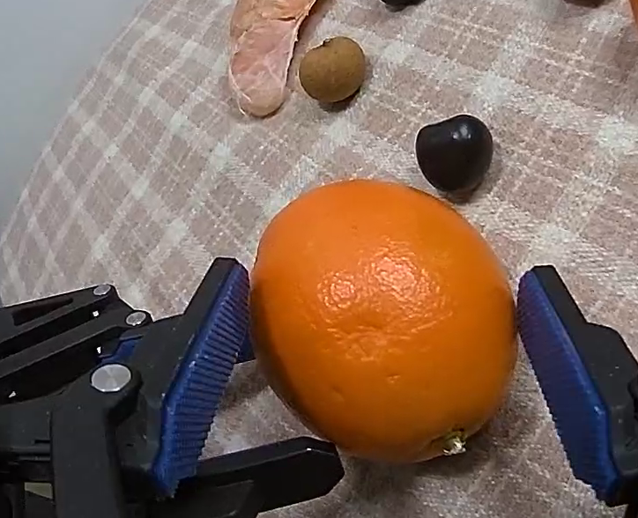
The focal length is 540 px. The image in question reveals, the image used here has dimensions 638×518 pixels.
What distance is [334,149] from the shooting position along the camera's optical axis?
8.08 inches

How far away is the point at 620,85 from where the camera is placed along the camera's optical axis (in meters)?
0.147

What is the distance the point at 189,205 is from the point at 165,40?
14.0 centimetres

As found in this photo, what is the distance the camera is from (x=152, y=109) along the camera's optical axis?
11.56 inches

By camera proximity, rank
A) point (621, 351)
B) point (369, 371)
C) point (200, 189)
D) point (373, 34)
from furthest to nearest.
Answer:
point (200, 189) > point (373, 34) > point (369, 371) > point (621, 351)

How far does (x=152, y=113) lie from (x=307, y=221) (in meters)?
0.202

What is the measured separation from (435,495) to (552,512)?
3.3cm

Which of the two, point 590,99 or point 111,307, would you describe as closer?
point 590,99

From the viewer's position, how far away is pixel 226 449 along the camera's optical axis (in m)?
0.189

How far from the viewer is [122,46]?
35.1 centimetres

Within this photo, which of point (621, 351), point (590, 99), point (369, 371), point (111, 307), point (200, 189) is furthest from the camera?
point (200, 189)

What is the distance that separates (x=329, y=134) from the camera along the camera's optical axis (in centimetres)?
21.0

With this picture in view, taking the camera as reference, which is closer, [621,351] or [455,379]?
[621,351]

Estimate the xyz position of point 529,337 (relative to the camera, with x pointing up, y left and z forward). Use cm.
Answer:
(-1.8, -4.4, 11.0)

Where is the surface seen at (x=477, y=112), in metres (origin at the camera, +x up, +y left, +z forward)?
(0.049, -0.054, 0.175)

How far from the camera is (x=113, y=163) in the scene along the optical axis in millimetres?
299

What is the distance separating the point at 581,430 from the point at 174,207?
0.211m

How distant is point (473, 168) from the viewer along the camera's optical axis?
0.157m

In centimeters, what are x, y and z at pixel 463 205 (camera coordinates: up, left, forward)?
(1.6, -4.6, 16.8)

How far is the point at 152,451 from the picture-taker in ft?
0.247

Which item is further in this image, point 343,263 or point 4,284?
point 4,284

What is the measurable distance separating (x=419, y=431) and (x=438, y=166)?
0.083 metres

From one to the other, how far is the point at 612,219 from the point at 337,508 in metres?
0.120
